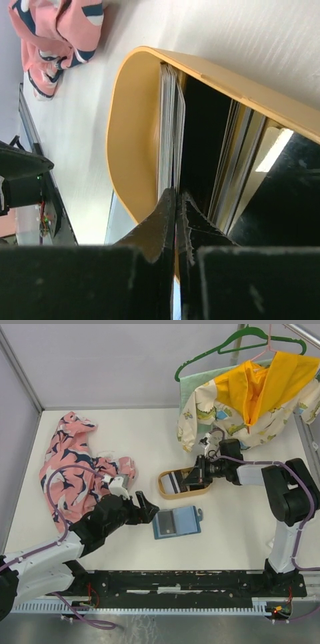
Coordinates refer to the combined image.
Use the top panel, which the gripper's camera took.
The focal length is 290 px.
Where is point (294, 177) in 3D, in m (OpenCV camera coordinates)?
(0.059, 0.008, 0.122)

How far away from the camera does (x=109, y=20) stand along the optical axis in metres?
0.290

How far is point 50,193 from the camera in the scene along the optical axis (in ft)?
1.711

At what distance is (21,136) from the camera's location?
30.29 inches

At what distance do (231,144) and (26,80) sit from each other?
0.623 metres

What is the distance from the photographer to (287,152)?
0.405 feet

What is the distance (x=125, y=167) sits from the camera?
20.0 cm

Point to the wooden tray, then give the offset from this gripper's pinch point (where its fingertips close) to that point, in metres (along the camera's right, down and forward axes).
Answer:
(126, 133), offset (-0.031, -0.035, 0.047)

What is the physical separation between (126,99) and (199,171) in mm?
65

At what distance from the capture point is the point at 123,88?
0.577ft

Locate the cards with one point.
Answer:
(168,120)

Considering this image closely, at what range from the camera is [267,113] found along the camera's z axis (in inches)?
3.71

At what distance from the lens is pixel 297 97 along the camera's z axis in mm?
130

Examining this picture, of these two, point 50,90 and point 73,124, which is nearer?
point 73,124

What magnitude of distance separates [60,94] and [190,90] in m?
0.346

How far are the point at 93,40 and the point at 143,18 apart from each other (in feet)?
0.202

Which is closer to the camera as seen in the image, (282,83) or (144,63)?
(282,83)

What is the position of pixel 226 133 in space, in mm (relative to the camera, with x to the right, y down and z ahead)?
(35, -14, 149)

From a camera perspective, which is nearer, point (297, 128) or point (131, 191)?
point (297, 128)
